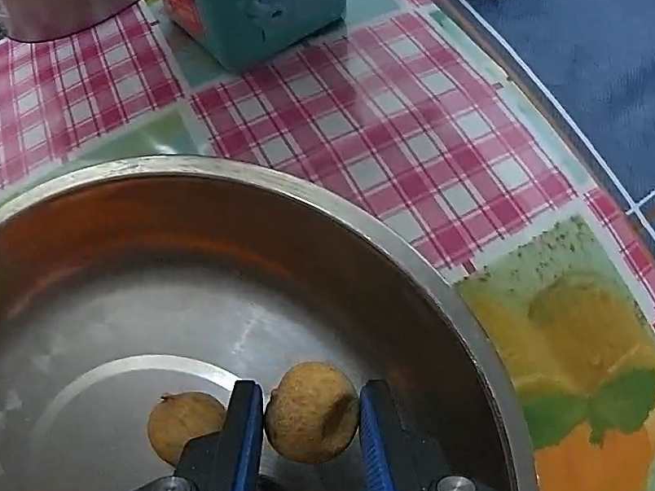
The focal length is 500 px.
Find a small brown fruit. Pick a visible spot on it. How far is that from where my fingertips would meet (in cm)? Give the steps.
Where the fingertips would meet: at (309, 405), depth ≈ 12.9 cm
Small brown fruit: at (314, 404), depth ≈ 12.0 cm
Forward = object depth - fingertip depth = 12.0 - 12.9 = -0.9 cm
Right of the fingertips ≈ 0.1 cm
Down from the fingertips ≈ -0.3 cm
Distance = √(forward² + right² + down²) = √((-0.9)² + 0.1² + (-0.3)²) = 1.0 cm
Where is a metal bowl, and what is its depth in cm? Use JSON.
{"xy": [119, 286], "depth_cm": 17.7}
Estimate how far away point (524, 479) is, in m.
0.119
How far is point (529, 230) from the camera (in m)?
0.180
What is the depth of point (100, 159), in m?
0.203
